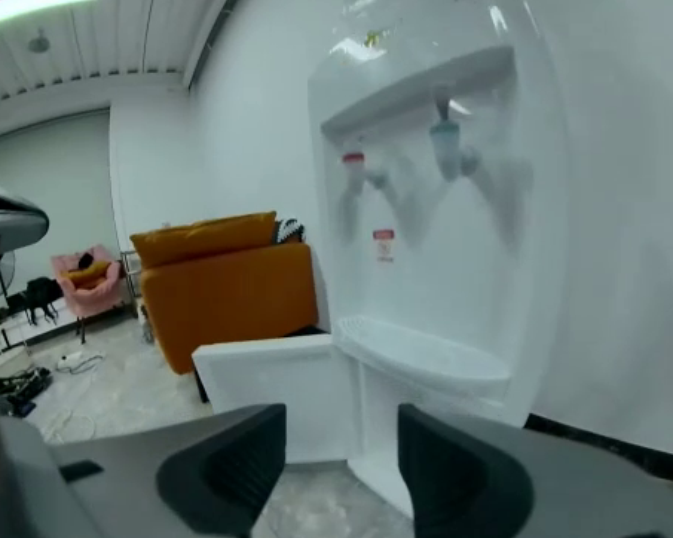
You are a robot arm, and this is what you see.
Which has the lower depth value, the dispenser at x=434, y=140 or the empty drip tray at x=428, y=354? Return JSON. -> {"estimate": "dispenser"}
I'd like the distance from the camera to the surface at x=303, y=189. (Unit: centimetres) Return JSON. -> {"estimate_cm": 97.5}
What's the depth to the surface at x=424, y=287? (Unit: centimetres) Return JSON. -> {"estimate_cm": 25.3}
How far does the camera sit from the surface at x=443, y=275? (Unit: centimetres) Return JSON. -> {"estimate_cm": 23.2}
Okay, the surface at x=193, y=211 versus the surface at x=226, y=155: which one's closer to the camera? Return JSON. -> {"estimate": "surface at x=226, y=155"}
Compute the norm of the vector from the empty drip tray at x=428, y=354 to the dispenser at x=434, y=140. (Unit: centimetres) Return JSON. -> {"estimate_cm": 21.0}
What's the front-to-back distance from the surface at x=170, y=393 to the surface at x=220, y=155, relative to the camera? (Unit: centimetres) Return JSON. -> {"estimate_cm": 92.9}
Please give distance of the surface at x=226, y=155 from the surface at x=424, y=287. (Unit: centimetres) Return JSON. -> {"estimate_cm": 189.7}
